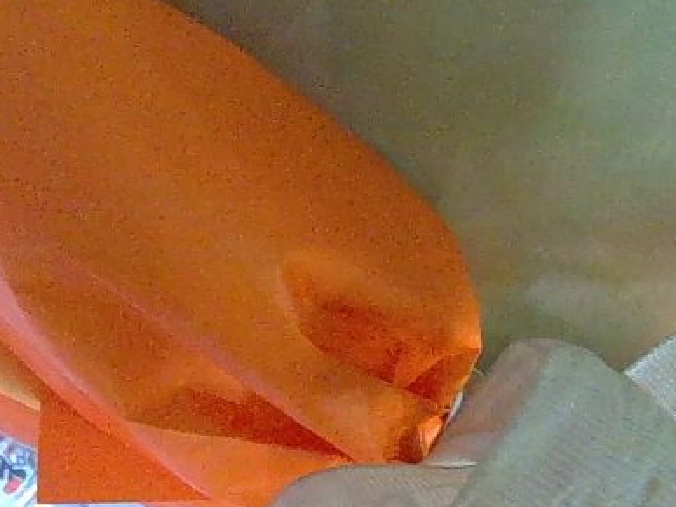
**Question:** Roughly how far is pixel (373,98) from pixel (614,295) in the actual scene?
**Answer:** The 3D distance between pixel (373,98) and pixel (614,295) comes to 6.1cm.

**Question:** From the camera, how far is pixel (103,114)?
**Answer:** The distance between the lens and pixel (103,114) is 9.3cm.

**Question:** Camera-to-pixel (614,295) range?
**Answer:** The distance between the camera and pixel (614,295) comes out to 13.9cm.

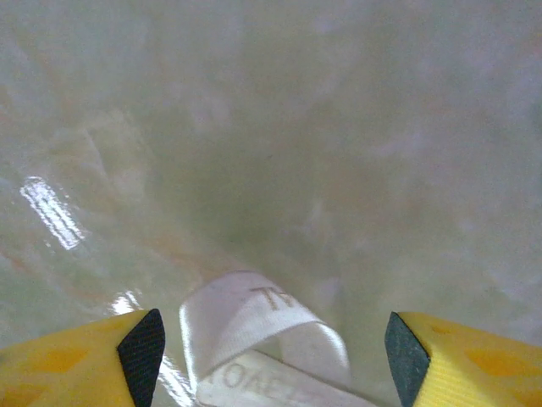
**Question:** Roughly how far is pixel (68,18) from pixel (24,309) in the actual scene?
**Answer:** The 3D distance between pixel (68,18) and pixel (24,309) comes to 10.2cm.

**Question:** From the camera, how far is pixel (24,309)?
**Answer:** The distance between the lens and pixel (24,309) is 12.2cm.

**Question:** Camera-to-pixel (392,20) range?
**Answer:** The distance between the camera and pixel (392,20) comes out to 9.6cm.

